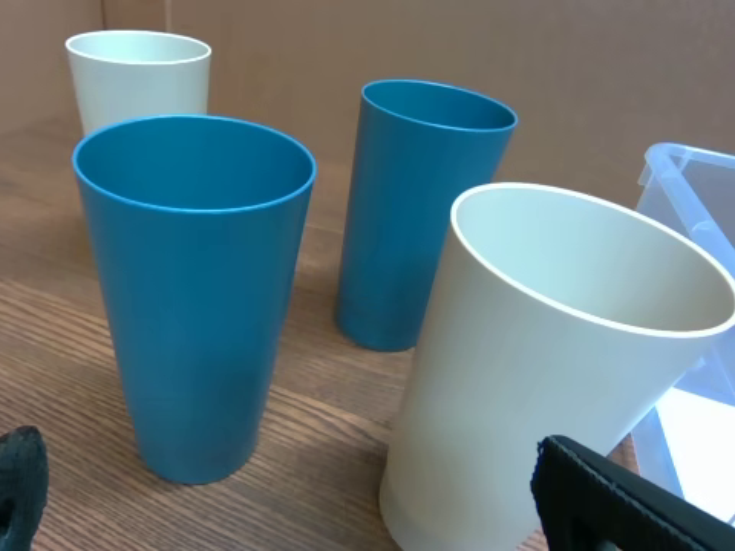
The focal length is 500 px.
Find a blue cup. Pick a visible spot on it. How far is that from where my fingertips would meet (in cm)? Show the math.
Where the fingertips would meet: at (291, 453), depth ≈ 9.5 cm
Blue cup: at (196, 181), depth ≈ 23.6 cm
Forward = object depth - fingertip depth = 23.6 - 9.5 = 14.1 cm
Right of the fingertips ≈ -4.6 cm
Down from the fingertips ≈ -7.9 cm
Distance = sqrt(forward^2 + right^2 + down^2) = sqrt(14.1^2 + (-4.6)^2 + (-7.9)^2) = 16.8 cm
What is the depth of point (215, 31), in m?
0.60
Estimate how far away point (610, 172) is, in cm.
51.6
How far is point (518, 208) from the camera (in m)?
0.20
